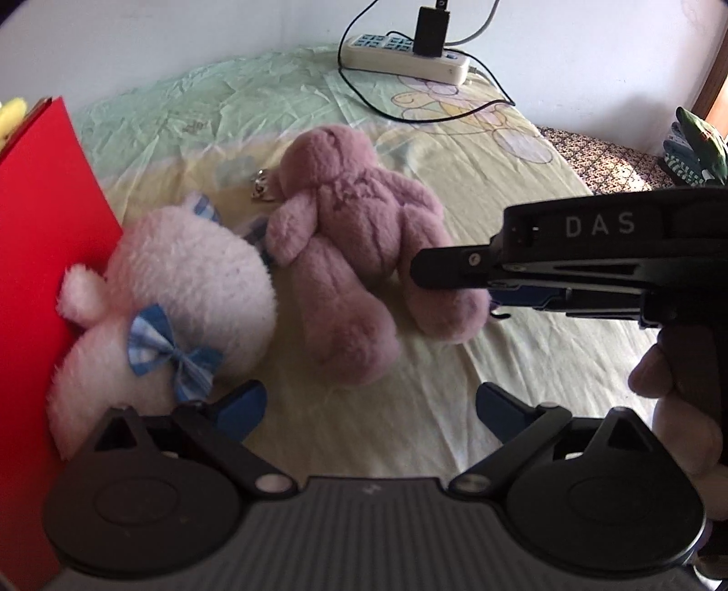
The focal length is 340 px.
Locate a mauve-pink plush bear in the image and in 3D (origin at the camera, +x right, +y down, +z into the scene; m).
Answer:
(351, 255), at (-0.012, -0.022, 0.157)

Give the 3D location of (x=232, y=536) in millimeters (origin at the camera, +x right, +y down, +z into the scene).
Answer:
(-23, 38, 42)

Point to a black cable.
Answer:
(422, 120)

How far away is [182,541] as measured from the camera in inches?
1.46

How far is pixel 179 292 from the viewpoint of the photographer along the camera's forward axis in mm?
101

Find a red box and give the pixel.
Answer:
[41,273]

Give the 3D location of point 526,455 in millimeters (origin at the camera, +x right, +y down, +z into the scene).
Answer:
(35, 35, 67)

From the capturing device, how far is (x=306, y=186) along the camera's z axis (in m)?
0.173

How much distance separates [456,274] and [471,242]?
0.091 meters

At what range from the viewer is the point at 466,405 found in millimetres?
156

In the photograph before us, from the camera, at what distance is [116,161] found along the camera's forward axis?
0.245 meters

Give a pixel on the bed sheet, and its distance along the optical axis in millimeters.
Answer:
(523,364), 169 millimeters

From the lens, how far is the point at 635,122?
637 millimetres

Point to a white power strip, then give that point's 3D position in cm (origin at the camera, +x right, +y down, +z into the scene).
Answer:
(405, 55), at (3.7, -30.5, 33.7)

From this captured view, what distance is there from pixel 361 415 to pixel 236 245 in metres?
0.092

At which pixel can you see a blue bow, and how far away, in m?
(155, 343), 0.098 m

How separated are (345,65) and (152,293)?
0.409 m

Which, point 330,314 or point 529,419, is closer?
point 529,419

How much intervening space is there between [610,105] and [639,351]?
31.13 inches

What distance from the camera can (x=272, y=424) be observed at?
143mm

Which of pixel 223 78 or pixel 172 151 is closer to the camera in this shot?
pixel 172 151

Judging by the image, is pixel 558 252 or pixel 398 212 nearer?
pixel 558 252

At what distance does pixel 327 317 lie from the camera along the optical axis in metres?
0.138
